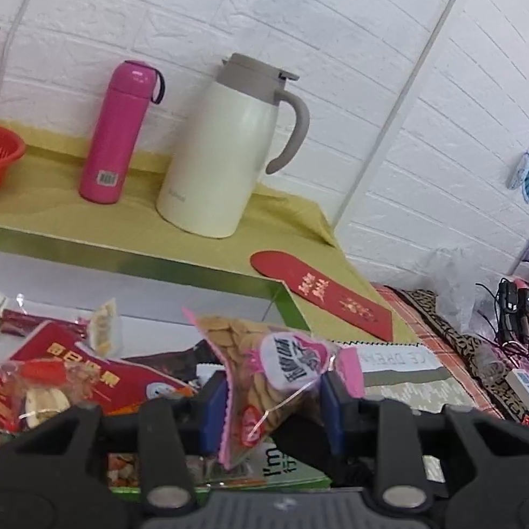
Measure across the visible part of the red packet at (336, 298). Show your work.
True size ≈ 22.8 cm
Edge pixels: (255, 253), (392, 329)
Size in the image = sqrt((392 - 255)^2 + (329 - 253)^2) = 157 px
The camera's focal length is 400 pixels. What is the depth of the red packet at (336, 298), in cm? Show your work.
Distance = focal length * true size / size in the image = 400 * 22.8 / 157 = 58.1 cm
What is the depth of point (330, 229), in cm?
79.4
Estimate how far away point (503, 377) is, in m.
0.839
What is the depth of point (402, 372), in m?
0.485
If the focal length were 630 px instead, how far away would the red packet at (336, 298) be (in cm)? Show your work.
Distance = focal length * true size / size in the image = 630 * 22.8 / 157 = 91.5 cm
